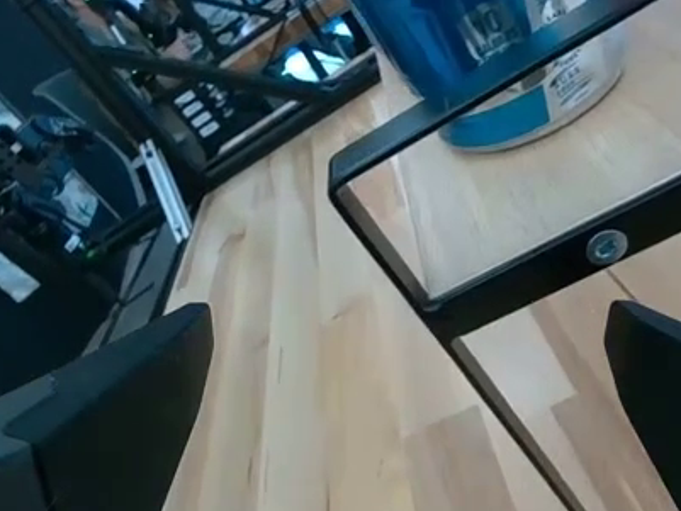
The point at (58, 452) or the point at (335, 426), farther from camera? the point at (335, 426)
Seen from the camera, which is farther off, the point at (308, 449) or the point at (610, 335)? the point at (308, 449)
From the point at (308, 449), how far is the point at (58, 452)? approximately 27.6 cm
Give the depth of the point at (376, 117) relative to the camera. approximately 65.1 cm
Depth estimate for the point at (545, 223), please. approximately 11.1 cm
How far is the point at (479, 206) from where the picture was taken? approximately 12.7 cm
